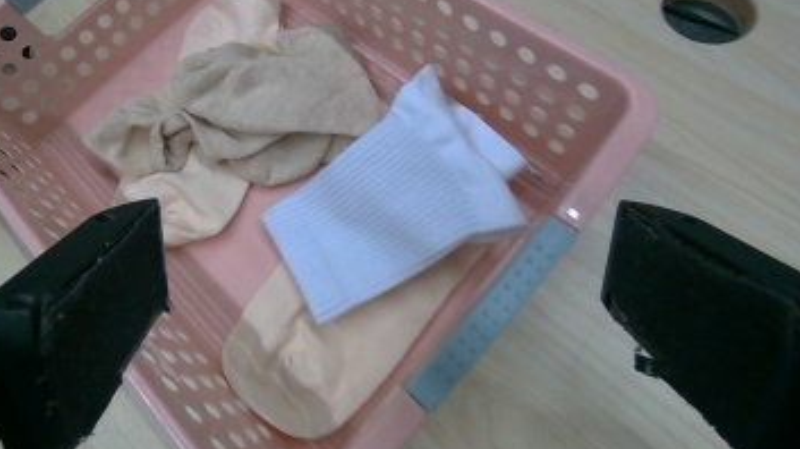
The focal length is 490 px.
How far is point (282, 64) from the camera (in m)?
0.278
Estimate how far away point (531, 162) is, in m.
0.265
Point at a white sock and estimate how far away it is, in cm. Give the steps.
Pixel: (402, 193)
Edges: (278, 250), (499, 133)
Span in pixels = √((499 − 278)² + (250 − 133)²) = 250 px
Physical span ≈ 12.3 cm
Depth = focal length × physical span / span in pixels = 490 × 12.3 / 250 = 24.1 cm
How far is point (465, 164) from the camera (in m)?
0.224
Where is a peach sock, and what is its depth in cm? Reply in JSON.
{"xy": [325, 359], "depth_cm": 23.8}
